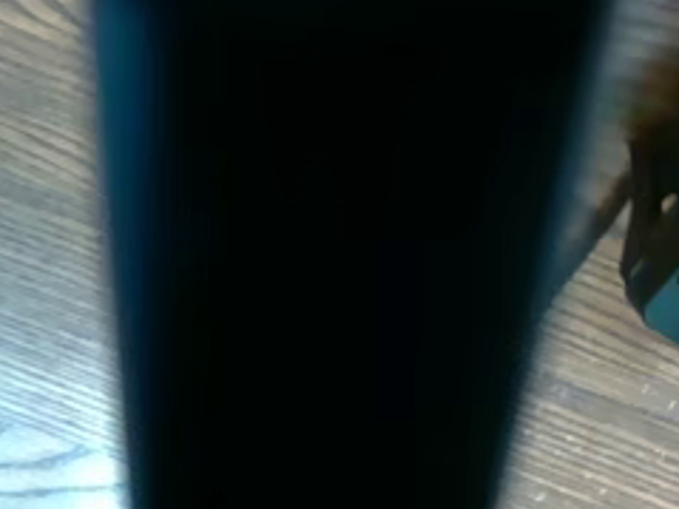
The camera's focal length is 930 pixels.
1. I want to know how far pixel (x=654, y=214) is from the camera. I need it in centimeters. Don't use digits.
twenty-nine centimetres
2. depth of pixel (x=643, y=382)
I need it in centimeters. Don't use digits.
thirty-seven centimetres
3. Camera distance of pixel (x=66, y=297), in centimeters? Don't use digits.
thirty-three centimetres
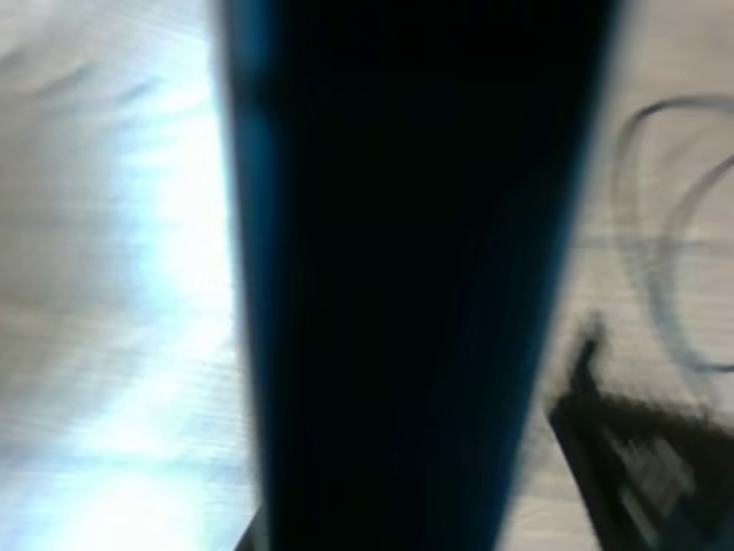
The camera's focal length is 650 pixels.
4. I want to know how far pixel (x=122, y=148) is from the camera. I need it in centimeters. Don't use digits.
thirty-two centimetres
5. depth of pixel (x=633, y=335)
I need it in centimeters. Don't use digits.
forty-eight centimetres
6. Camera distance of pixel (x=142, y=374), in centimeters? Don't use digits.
thirty-four centimetres
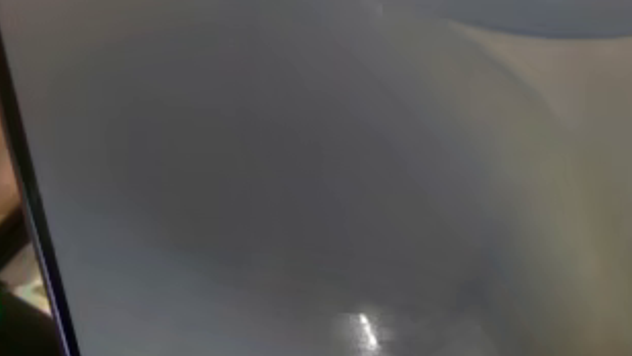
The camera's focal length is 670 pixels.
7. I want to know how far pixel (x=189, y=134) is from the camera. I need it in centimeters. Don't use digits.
seven centimetres
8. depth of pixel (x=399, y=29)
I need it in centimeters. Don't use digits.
six centimetres
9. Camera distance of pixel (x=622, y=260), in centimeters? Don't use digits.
seven centimetres
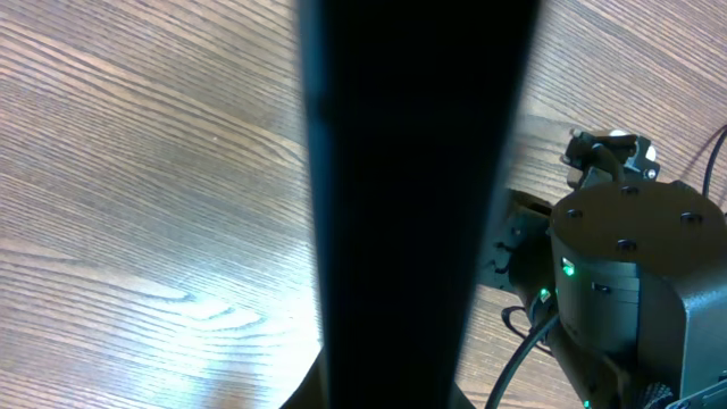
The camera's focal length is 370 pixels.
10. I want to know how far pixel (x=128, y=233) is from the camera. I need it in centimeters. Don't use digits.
thirty-one centimetres
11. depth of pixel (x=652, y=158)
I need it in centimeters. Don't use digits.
twenty-three centimetres
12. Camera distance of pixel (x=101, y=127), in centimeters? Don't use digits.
twenty-nine centimetres
